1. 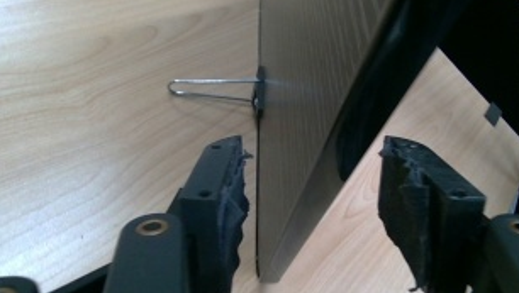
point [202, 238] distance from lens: 3.1 inches.
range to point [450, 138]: 16.6 inches.
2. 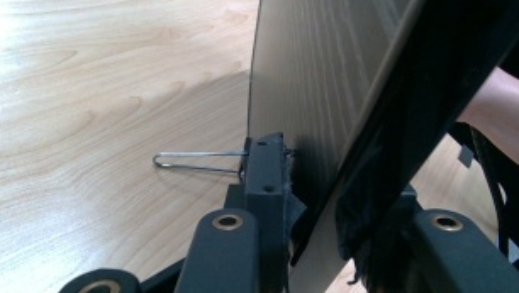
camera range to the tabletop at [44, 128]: 10.3 inches.
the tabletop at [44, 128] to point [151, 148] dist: 2.9 inches.
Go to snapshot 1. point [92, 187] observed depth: 9.0 inches.
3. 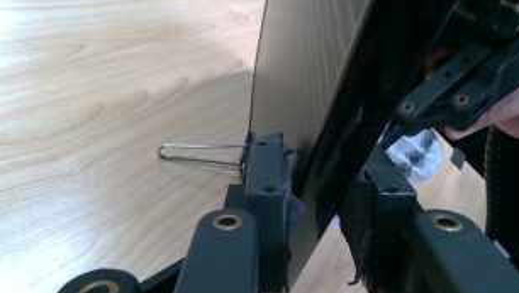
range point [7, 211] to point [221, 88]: 8.4 inches.
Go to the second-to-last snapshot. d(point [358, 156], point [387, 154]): 0.2 inches.
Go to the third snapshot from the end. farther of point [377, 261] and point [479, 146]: Point [479, 146].
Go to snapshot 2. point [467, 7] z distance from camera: 1.8 inches.
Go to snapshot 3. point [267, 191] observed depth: 3.3 inches.
